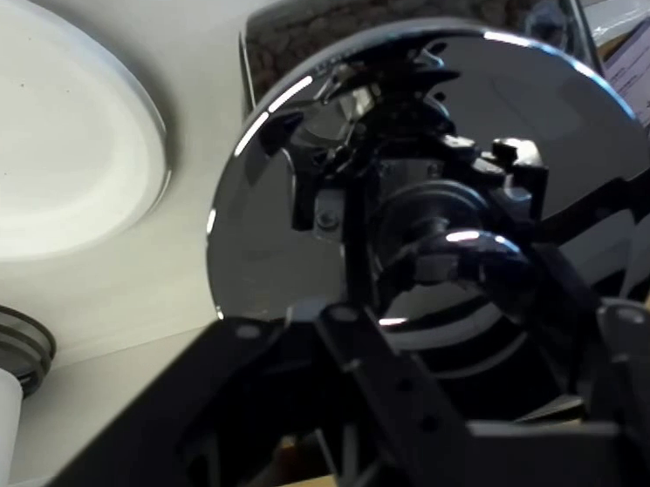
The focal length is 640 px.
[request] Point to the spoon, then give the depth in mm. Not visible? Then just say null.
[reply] null
